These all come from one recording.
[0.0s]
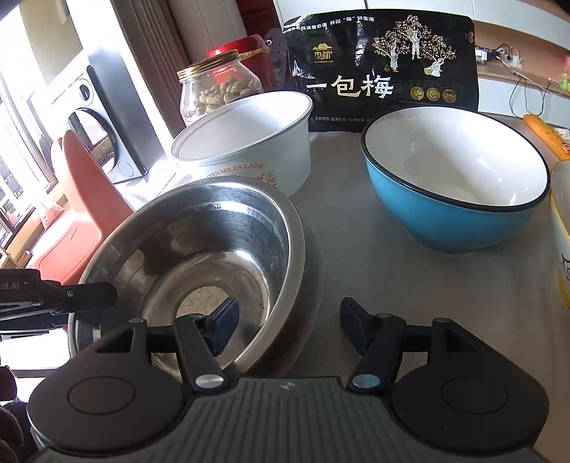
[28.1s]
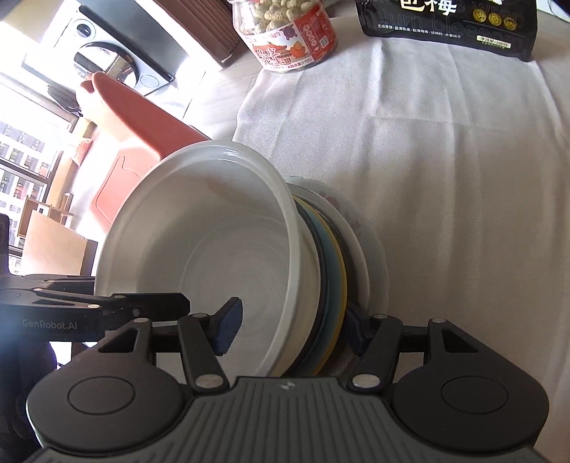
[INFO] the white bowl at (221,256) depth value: 0.161m.
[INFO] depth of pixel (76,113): 1.673m.
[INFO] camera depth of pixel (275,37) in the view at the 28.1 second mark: 0.255m.
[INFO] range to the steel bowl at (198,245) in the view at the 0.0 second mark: 0.187m.
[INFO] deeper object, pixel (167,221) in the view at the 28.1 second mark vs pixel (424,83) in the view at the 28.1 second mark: Pixel (424,83) in the view at the 28.1 second mark.
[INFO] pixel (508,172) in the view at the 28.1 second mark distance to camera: 0.178m.
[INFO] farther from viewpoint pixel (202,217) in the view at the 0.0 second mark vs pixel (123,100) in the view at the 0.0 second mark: Pixel (123,100) in the view at the 0.0 second mark.
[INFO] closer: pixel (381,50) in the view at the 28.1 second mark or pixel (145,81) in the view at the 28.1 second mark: Pixel (381,50) in the view at the 28.1 second mark.
